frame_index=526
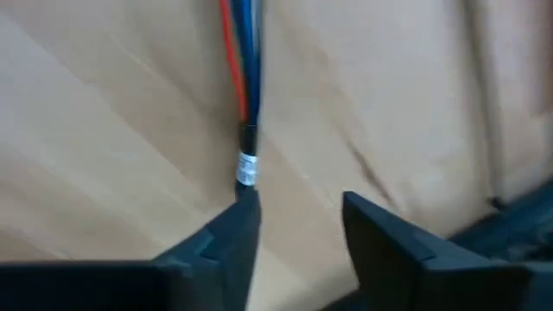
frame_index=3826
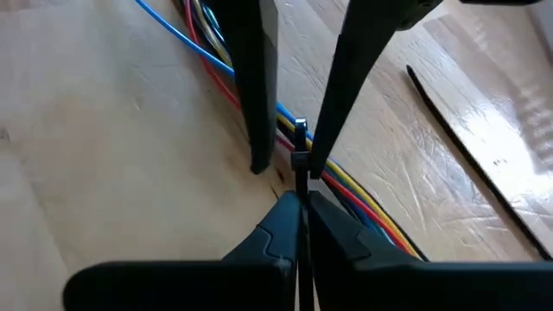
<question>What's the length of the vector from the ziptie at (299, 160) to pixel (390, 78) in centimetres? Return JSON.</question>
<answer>{"answer_cm": 11.2}</answer>
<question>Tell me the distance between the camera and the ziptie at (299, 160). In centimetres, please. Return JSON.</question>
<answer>{"answer_cm": 11.1}</answer>
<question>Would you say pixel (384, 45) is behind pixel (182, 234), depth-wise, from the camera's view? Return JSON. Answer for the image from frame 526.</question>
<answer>{"answer": false}</answer>
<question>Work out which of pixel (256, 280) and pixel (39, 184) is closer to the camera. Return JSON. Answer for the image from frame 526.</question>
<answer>{"answer": "pixel (39, 184)"}</answer>
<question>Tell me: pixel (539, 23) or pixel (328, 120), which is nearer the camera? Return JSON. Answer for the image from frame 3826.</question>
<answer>{"answer": "pixel (328, 120)"}</answer>
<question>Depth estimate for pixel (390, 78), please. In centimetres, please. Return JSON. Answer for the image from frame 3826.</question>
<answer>{"answer_cm": 18.4}</answer>
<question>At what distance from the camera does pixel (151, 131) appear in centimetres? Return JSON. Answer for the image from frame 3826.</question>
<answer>{"answer_cm": 12.4}</answer>
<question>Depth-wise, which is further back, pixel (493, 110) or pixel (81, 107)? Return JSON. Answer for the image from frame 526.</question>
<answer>{"answer": "pixel (493, 110)"}</answer>
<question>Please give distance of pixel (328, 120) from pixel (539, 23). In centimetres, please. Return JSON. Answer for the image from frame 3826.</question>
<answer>{"answer_cm": 33.2}</answer>
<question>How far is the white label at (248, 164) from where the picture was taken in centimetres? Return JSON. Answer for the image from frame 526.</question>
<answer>{"answer_cm": 14.4}</answer>
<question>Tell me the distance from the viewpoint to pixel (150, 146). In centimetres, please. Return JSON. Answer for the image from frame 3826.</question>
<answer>{"answer_cm": 12.1}</answer>
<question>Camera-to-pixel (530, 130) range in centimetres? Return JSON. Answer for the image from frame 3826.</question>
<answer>{"answer_cm": 20.7}</answer>
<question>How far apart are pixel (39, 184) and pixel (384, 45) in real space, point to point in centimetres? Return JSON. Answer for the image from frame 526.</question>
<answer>{"answer_cm": 17.7}</answer>
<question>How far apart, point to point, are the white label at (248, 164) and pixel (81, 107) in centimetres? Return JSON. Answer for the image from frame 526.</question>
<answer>{"answer_cm": 7.8}</answer>
